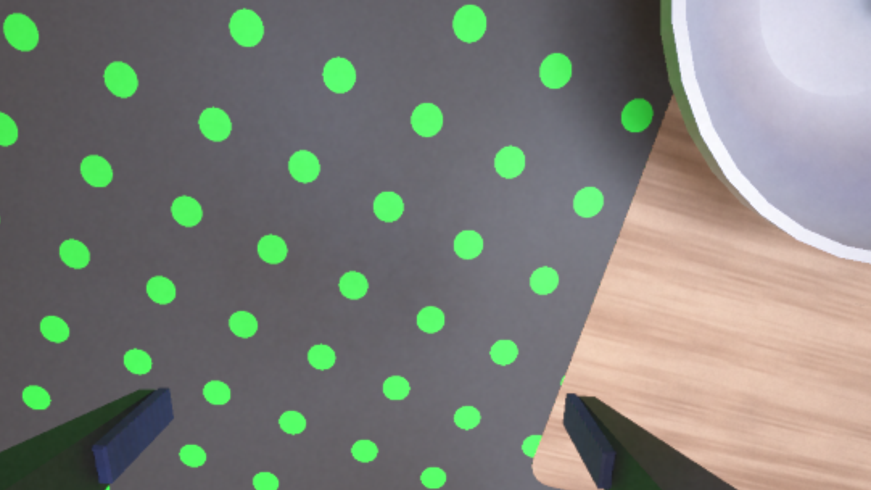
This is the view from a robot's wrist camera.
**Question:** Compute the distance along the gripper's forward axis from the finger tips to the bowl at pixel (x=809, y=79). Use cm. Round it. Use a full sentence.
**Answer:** The forward offset of the bowl at pixel (x=809, y=79) from the gripper's fingertips along the gripper's axis is 6cm.

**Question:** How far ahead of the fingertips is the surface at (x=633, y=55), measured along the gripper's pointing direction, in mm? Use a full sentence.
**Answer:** For the fingertips to be even with the surface at (x=633, y=55), the arm must advance 67mm.

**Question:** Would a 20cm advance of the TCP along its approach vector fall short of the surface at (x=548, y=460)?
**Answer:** no

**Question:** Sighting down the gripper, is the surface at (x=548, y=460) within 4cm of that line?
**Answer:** no

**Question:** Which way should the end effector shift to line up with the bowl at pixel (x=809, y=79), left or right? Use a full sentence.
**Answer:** Relative to my fingers, the bowl at pixel (x=809, y=79) is on my right.

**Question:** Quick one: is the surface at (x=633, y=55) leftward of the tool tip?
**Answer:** no

